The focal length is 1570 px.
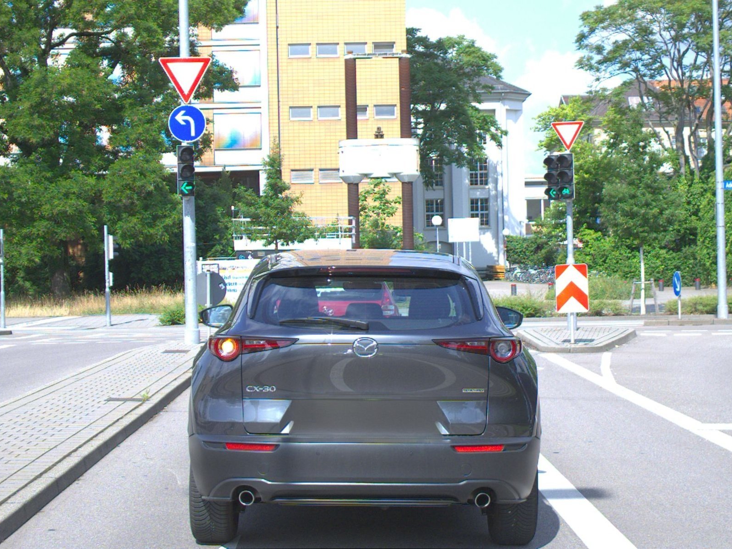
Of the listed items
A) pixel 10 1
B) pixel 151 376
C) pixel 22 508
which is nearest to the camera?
pixel 22 508

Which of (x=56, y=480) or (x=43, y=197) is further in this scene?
(x=43, y=197)

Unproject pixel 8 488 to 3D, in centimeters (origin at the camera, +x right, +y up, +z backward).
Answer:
(-211, -126, -925)

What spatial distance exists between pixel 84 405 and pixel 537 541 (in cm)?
757

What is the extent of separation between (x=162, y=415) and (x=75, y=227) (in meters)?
49.3

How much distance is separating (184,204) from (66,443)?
54.1m

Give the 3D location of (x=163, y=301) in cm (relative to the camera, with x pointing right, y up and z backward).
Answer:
(-796, -107, -6149)

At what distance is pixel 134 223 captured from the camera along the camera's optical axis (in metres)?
63.7

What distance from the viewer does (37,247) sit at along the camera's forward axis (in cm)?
7460

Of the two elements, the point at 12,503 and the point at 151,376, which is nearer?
the point at 12,503

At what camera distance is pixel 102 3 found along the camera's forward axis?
62611 millimetres

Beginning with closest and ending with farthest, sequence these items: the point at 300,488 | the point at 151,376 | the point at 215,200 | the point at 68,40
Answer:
the point at 300,488 < the point at 151,376 < the point at 215,200 < the point at 68,40

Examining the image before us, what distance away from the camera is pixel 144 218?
6381 centimetres

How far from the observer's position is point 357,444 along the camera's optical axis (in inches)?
285

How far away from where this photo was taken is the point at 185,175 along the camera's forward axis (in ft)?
245

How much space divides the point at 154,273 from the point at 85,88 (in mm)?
11026

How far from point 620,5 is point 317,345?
74893mm

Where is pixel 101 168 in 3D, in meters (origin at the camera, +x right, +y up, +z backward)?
(-10.79, 4.32, -63.91)

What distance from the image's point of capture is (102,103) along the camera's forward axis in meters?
62.9

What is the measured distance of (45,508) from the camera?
896 centimetres

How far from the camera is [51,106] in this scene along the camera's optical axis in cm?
6177

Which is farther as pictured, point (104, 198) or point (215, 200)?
point (215, 200)

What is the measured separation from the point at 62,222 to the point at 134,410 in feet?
161
